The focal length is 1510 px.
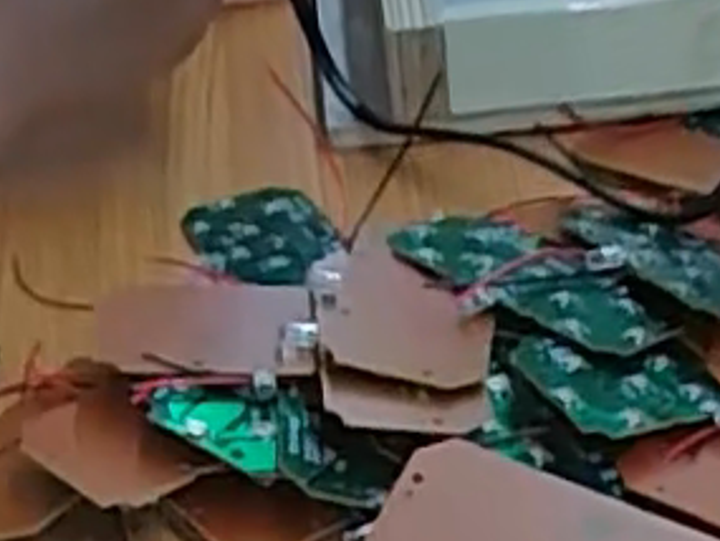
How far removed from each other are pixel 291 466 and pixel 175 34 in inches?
7.56

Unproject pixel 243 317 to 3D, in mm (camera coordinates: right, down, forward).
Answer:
(-28, 11, 368)

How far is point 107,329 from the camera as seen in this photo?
379mm

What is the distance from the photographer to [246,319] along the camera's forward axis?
0.367 meters

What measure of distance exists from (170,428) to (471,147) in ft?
0.565

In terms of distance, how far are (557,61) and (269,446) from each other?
0.675 ft

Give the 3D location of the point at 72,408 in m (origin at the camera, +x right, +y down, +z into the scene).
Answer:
(-0.065, 0.031, 0.344)

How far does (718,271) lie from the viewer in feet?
1.259

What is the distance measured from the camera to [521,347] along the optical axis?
0.355 meters

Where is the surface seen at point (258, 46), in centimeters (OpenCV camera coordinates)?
(-4.0, -8.9, 61.3)

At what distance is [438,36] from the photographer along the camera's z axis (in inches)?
18.78

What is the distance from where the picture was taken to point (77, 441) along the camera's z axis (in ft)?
1.099

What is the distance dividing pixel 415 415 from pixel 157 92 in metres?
0.203

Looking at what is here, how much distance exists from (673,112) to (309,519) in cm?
22.2

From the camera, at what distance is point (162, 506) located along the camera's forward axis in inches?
13.18

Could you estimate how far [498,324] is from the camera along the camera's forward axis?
1.189 feet

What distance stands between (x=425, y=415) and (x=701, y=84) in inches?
7.90

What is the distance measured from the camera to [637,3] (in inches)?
18.85
